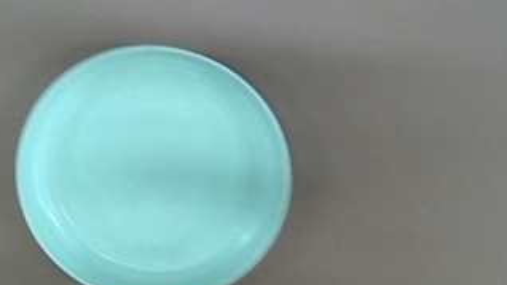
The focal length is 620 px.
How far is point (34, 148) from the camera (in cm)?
44.7
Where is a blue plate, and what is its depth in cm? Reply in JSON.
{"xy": [155, 163], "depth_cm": 46.7}
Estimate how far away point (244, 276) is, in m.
0.50
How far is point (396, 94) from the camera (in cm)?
46.1
